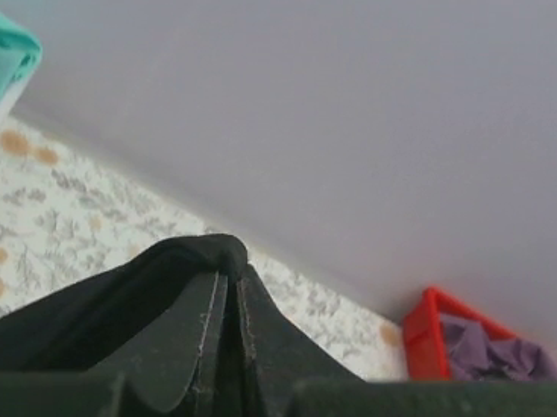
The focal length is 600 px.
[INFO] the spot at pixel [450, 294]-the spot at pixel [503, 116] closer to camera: the spot at pixel [503, 116]
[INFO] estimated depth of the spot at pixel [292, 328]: 0.10 m
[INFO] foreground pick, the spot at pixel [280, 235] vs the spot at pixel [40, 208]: the spot at pixel [40, 208]
